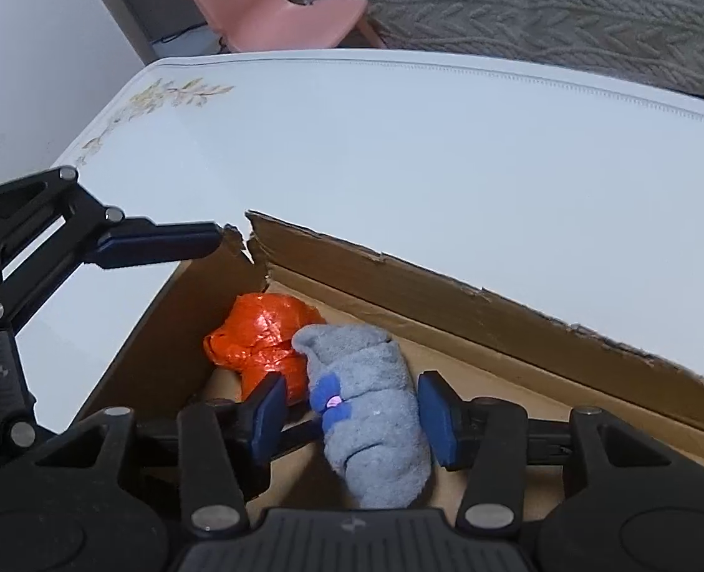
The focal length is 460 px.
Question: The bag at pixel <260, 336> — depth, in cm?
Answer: About 19.2 cm

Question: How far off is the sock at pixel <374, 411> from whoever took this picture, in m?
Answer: About 0.130 m

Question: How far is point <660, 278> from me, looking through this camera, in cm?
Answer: About 18.7 cm

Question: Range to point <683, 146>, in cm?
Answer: About 21.6 cm

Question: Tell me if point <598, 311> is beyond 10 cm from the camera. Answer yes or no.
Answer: Yes

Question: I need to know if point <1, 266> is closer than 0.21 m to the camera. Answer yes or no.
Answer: Yes

